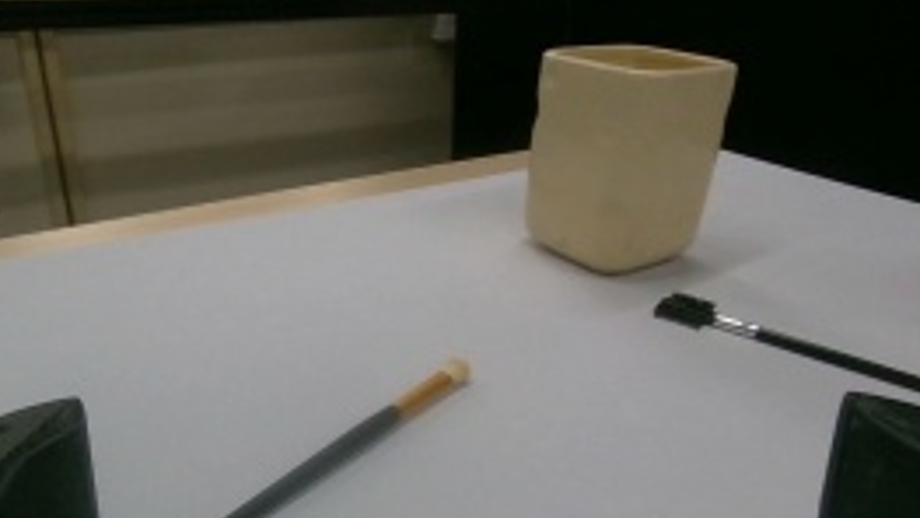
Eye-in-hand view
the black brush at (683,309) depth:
38.7cm.
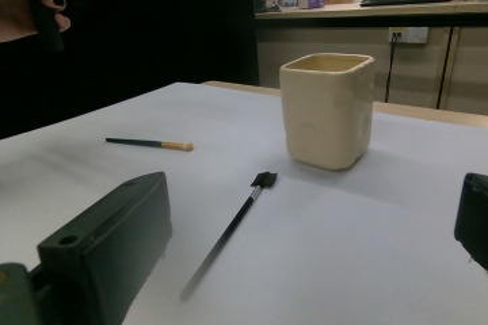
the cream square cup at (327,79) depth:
27.1cm.
